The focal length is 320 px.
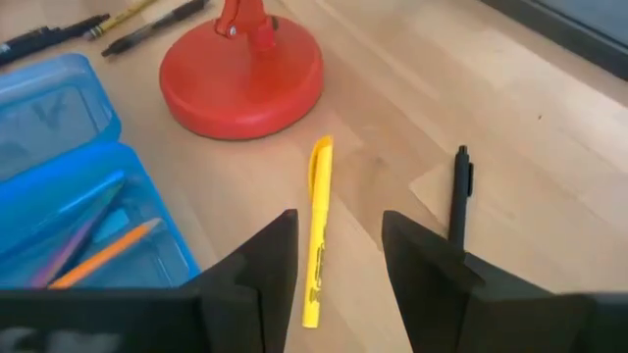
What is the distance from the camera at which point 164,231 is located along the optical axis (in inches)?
8.58

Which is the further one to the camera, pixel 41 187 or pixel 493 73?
pixel 493 73

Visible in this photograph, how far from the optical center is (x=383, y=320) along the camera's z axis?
18.6 cm

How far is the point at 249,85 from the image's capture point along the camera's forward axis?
0.861ft

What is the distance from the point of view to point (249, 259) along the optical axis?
7.0 centimetres

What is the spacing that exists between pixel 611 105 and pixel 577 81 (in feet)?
0.114

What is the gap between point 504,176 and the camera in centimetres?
23.8

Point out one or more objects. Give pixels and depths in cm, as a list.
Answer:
- black pen (460, 191): 22.5 cm
- yellow highlighter (316, 230): 21.0 cm

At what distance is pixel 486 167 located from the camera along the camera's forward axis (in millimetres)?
243

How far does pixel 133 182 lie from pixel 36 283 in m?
0.082

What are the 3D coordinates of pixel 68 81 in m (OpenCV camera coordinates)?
(-0.233, -0.091, 0.300)

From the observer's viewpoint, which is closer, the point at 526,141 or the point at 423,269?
the point at 423,269

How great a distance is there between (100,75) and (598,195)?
44.3 centimetres

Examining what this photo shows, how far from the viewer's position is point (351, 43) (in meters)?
0.333

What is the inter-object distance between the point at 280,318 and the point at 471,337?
4.2 centimetres

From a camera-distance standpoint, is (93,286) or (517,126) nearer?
(93,286)

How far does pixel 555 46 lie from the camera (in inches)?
12.70

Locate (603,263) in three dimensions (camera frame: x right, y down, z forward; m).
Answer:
(0.185, 0.055, 0.200)
